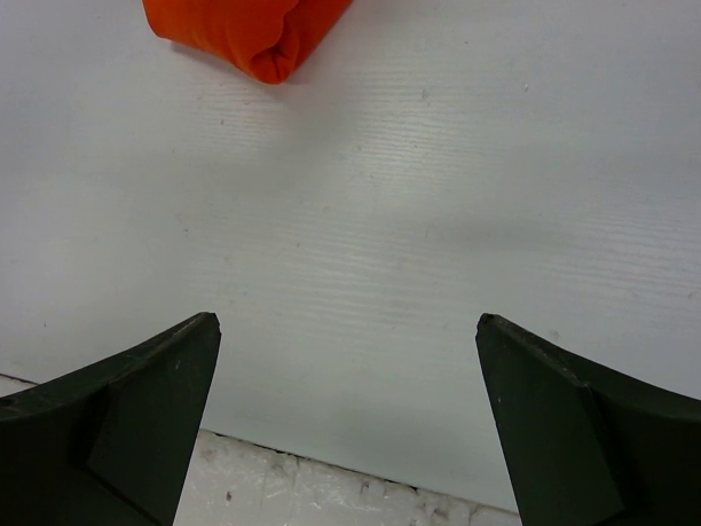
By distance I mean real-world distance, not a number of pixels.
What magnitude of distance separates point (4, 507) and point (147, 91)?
0.302 m

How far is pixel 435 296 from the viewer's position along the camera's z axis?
245 mm

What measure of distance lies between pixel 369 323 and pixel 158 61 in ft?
0.751

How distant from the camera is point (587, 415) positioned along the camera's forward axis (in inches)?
3.09

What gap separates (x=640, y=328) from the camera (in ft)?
0.714

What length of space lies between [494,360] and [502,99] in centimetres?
16.6

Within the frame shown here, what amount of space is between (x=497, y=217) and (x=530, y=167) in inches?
1.21

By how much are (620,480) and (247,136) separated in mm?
263

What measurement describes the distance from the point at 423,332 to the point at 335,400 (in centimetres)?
6.4

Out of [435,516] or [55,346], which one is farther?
[55,346]

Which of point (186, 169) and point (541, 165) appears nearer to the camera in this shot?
point (541, 165)

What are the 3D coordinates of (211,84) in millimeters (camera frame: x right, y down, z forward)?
(-91, -117, 292)

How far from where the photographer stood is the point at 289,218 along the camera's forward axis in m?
0.271

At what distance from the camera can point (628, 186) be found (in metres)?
0.223

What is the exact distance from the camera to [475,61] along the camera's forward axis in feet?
0.811

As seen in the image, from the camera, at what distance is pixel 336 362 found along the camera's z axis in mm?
258

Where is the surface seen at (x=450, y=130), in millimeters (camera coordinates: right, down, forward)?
(55, -73, 249)

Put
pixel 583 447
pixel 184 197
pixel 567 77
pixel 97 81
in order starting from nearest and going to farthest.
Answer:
pixel 583 447 < pixel 567 77 < pixel 184 197 < pixel 97 81

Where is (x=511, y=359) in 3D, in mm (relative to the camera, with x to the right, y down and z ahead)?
(41, 25, 116)

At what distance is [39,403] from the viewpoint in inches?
2.94

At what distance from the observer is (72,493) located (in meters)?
0.073

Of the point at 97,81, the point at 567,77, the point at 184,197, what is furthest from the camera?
the point at 97,81

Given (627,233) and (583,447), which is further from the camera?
(627,233)
